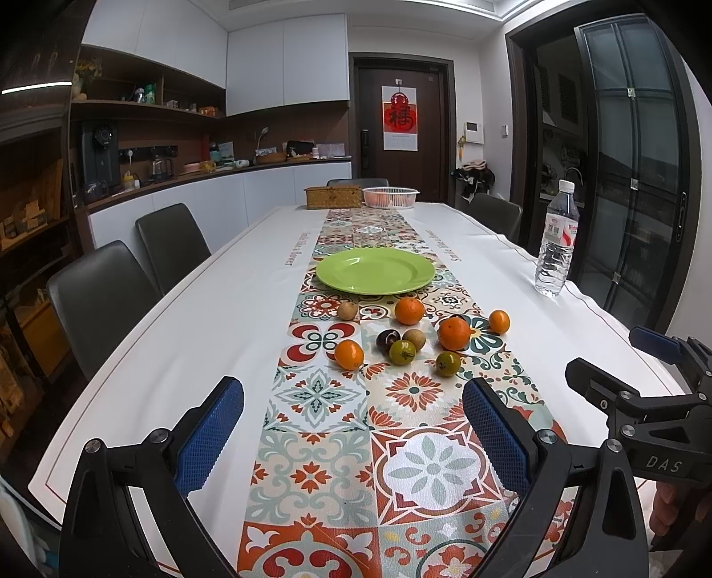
Looking through the camera, point (415, 326) is about thirty-seven centimetres away.
Between point (338, 218) and point (205, 207), the one that lies farther from the camera is point (205, 207).
distance from point (375, 117) to point (402, 71) is roughly fifty-nine centimetres
